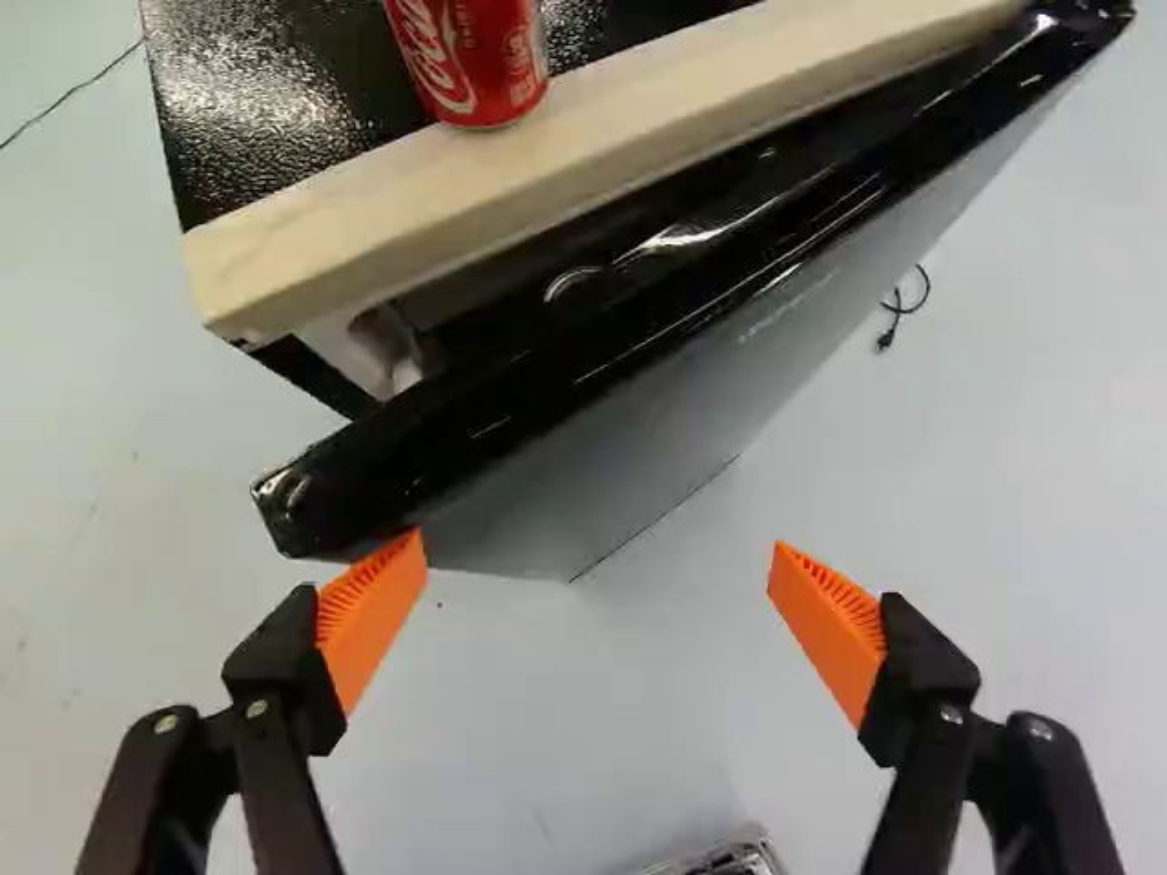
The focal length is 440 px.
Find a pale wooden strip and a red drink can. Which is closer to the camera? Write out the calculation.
Pale wooden strip: at (604, 146), depth ≈ 18.4 cm
Red drink can: at (471, 55), depth ≈ 16.0 cm
Comparison: 16.0 < 18.4
Closer to the camera: red drink can
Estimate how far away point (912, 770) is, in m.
0.092
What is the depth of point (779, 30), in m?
0.199
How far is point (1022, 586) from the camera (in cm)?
87.6
